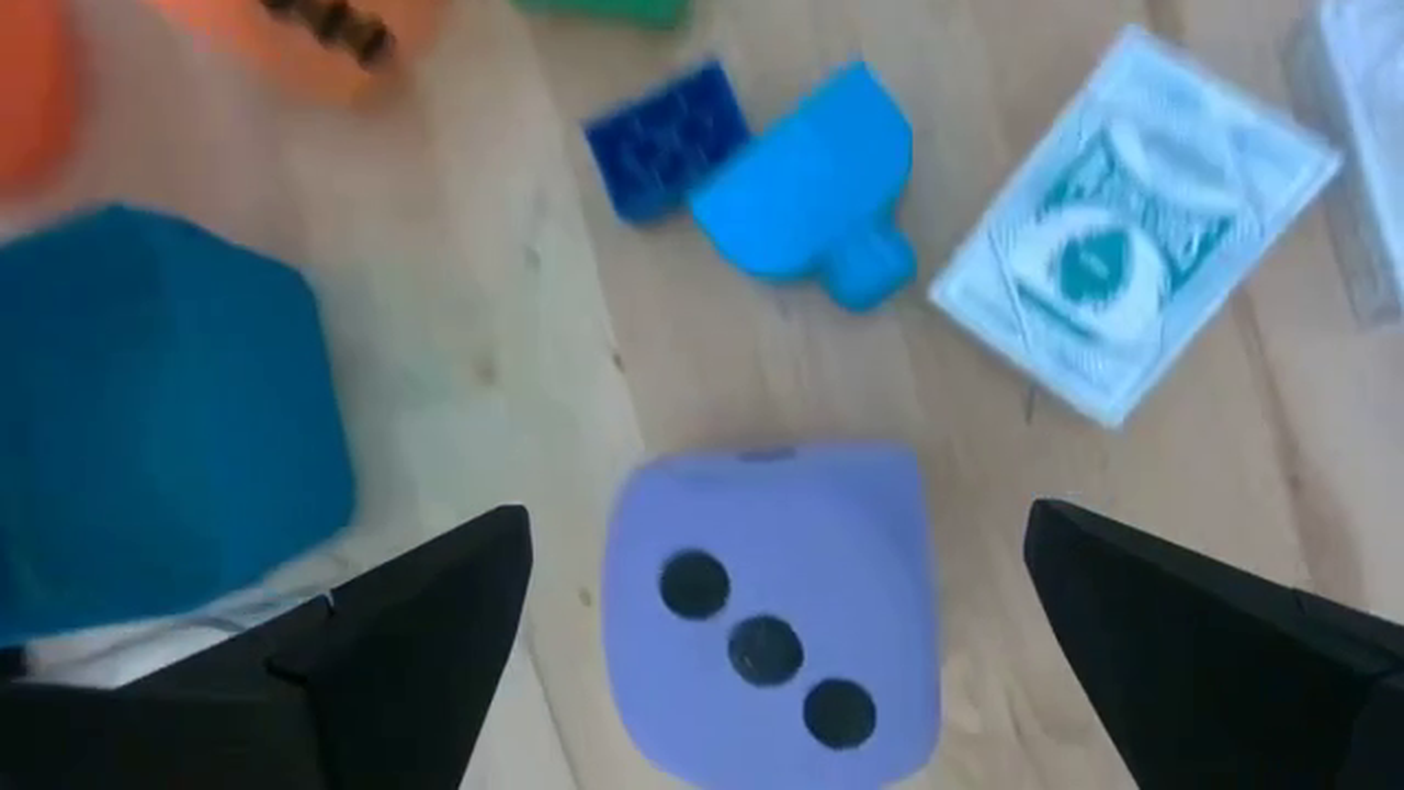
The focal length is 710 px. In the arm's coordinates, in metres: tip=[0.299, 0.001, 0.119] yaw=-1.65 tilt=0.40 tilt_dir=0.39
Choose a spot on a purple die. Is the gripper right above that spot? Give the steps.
Purple die: pixel (764, 611)
Where the gripper would land: (796, 487)
Error right in the picture ~ -0.007 m
Error up in the picture ~ -0.029 m
Picture right, in the arm's axes = (cos(yaw), sin(yaw)) = (cos(-1.65), sin(-1.65)) = (-0.079, -0.997)
Picture up, in the arm's axes = (-sin(yaw), cos(yaw)) = (0.997, -0.079)
Move = error right * picture right + error up * picture up = -0.007 * (-0.079, -0.997) + (-0.029) * (0.997, -0.079) = (-0.028, 0.009) m
Goal = tip + move = (0.299, 0.001) + (-0.028, 0.009) = (0.271, 0.010) m
Distance to move = sqrt((-0.028)**2 + 0.009**2) = 0.029 m
Lined up (within 0.02 m)? 0.029 >= 0.02, so no
